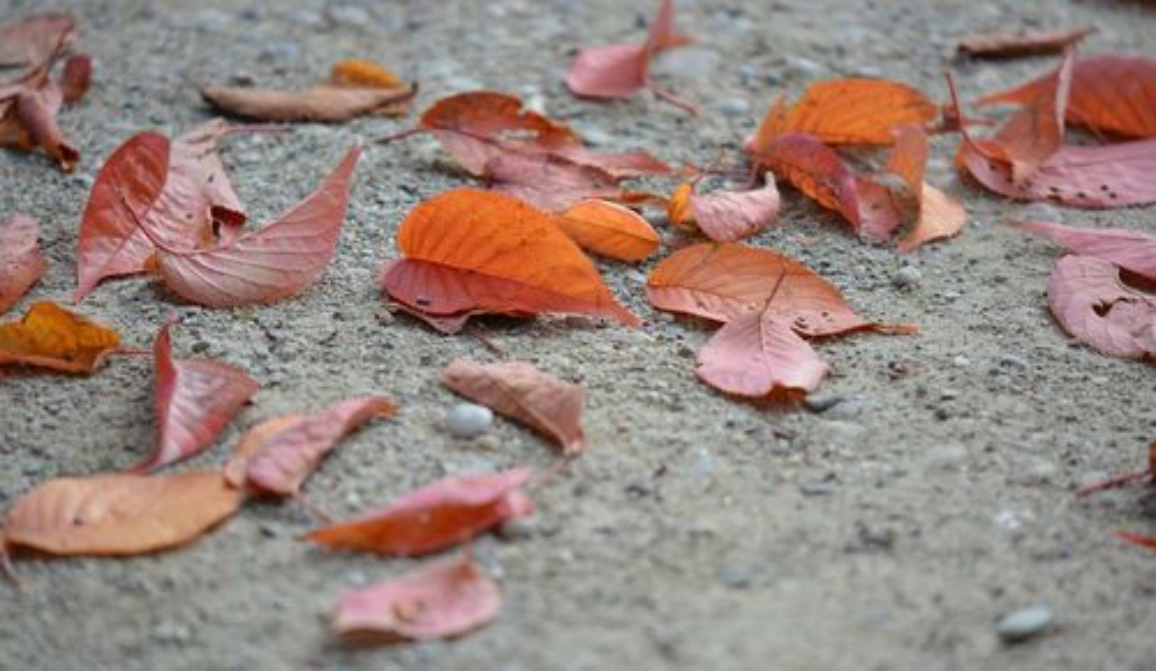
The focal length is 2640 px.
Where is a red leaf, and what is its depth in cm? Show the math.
Location: (433, 517)
Opposite edges: (310, 540), (523, 493)
Span in the image = sqrt((523 - 310)**2 + (540 - 493)**2) = 218 px
Physical span ~ 6.0 cm
Depth = focal length * physical span / span in the image = 2640 * 6.0 / 218 = 72.7 cm
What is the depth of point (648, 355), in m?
0.822
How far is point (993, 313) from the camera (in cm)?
86.1
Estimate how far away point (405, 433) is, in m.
0.774
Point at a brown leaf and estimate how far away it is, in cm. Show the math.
Location: (523, 396)
Opposite edges: (449, 364), (581, 424)
Span in the image = sqrt((581 - 449)**2 + (424 - 364)**2) = 145 px
Physical span ~ 4.3 cm
Depth = focal length * physical span / span in the image = 2640 * 4.3 / 145 = 78.3 cm
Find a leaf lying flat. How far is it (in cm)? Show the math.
Location: (493, 262)
Opposite edges: (398, 244), (636, 318)
Span in the image = sqrt((636 - 398)**2 + (318 - 244)**2) = 249 px
Physical span ~ 7.8 cm
Depth = focal length * physical span / span in the image = 2640 * 7.8 / 249 = 82.7 cm
